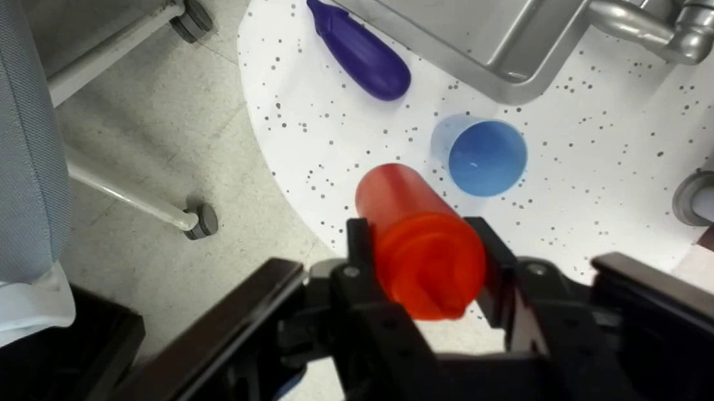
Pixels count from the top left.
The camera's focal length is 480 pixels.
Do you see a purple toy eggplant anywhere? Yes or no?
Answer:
yes
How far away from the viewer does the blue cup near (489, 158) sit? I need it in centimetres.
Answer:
28.4
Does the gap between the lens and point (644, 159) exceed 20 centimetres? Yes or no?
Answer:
yes
